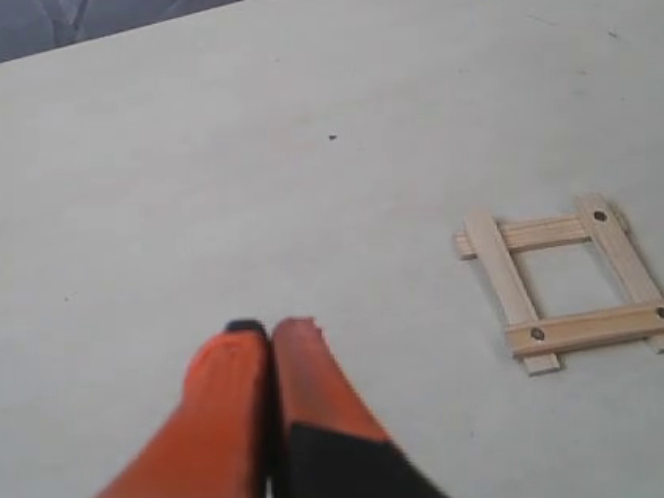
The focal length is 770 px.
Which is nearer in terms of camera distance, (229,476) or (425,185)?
(229,476)

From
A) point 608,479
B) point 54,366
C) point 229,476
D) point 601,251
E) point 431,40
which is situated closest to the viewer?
point 229,476

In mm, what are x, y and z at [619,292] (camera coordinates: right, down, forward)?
(171, 25, 493)

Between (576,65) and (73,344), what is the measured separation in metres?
0.433

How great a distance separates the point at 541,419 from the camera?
1.460ft

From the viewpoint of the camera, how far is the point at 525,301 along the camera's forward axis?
0.480m

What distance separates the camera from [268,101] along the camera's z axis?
0.596 metres

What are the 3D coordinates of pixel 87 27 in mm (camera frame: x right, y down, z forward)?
(-256, -232, 782)

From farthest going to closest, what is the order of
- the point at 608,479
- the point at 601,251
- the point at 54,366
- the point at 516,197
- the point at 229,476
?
the point at 516,197 → the point at 601,251 → the point at 54,366 → the point at 608,479 → the point at 229,476

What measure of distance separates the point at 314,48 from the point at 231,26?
80 mm

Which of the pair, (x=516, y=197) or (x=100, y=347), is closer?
(x=100, y=347)

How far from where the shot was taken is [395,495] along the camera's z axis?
76mm

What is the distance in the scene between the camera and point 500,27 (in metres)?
0.654

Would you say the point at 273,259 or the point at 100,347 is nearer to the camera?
the point at 100,347

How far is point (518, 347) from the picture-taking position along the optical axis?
459mm

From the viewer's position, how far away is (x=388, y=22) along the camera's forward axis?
2.158 feet

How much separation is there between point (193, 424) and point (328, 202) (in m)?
0.451

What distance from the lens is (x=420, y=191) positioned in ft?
1.778

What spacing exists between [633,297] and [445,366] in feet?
0.395

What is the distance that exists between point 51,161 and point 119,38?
149mm

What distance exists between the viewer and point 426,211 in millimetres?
530

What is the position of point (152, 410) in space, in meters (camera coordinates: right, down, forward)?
(-0.101, 0.090, 0.442)

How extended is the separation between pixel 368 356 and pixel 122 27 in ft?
1.670
